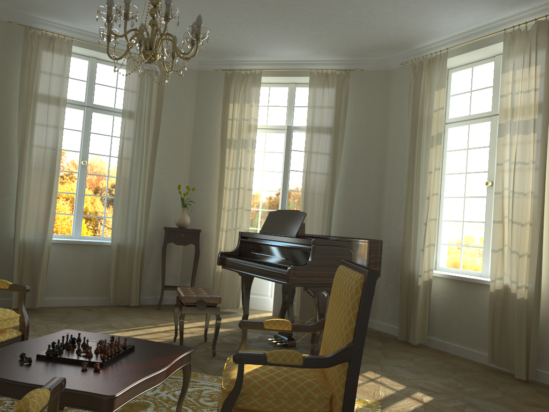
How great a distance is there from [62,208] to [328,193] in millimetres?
3613

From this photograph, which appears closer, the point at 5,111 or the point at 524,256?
the point at 524,256

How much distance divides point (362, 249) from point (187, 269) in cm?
319

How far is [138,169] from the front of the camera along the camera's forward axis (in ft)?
21.3

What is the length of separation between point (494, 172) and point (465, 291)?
1368 millimetres

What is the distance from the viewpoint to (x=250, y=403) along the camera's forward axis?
208 cm

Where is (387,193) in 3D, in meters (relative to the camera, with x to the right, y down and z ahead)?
(1.50, -0.16, 6.32)

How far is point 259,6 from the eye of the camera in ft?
16.9

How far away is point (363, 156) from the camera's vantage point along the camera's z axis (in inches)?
256

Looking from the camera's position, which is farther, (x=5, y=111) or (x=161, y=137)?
(x=161, y=137)

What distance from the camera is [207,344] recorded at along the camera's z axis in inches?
190

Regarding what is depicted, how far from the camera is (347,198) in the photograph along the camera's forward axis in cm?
652

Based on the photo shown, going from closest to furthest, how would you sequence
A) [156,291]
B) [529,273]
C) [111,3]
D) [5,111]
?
[111,3] < [529,273] < [5,111] < [156,291]

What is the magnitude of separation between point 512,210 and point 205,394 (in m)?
3.33

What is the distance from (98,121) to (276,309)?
3.65m

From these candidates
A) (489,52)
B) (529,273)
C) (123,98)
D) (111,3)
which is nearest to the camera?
(111,3)

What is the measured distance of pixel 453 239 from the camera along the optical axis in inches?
226

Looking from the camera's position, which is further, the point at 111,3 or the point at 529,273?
the point at 529,273

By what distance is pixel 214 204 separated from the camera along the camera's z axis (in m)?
6.96

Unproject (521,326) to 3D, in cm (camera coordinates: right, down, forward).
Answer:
(230, 112, 443)

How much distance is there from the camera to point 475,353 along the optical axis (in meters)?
5.00

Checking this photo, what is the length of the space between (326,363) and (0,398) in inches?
90.8

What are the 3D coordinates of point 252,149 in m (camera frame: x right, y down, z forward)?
(-0.31, -0.80, 6.69)
